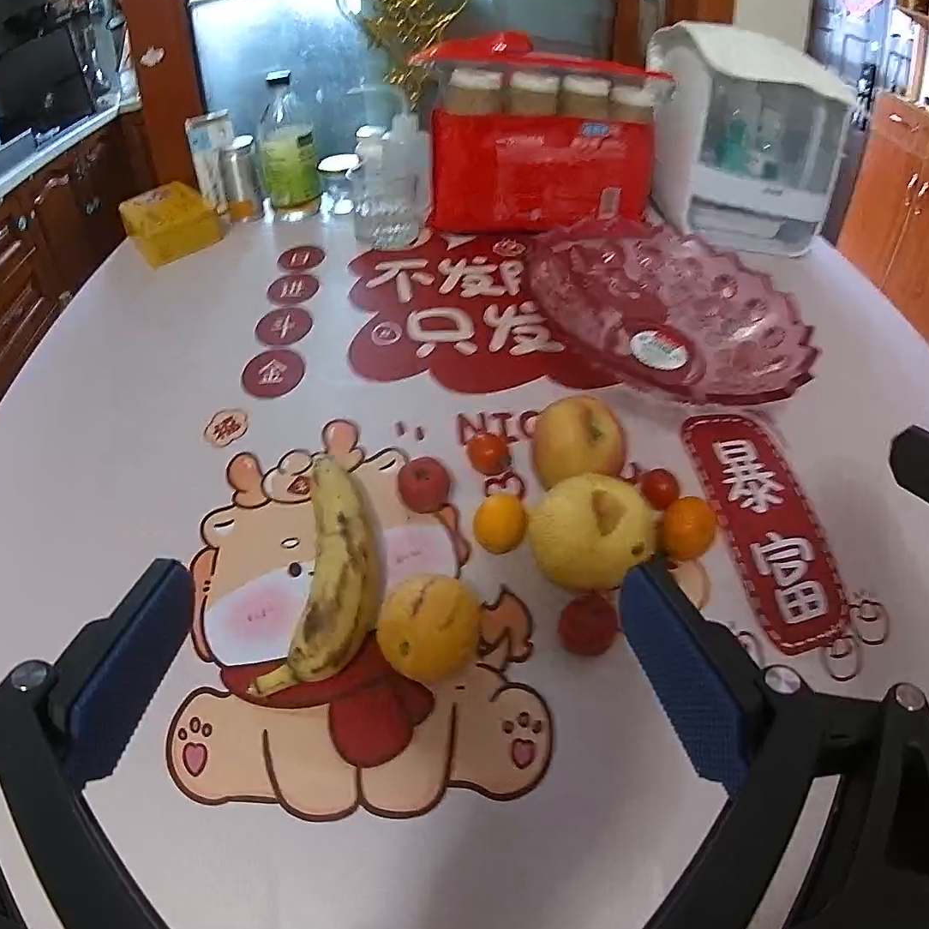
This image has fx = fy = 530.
> Which direction of camera yaw, left or right, would take the yellow box @ (x=172, y=223) farther from the middle of the image?
right
> If we cropped this photo down to only its right half, would the yellow box @ (x=172, y=223) still be in it?
no
> Does the left side of the frame lie nearer to the blemished orange @ (x=686, y=524) than the right side does?
no
> Would turning the camera to the left make the blemished orange @ (x=686, y=524) drift toward the edge of the frame?
yes
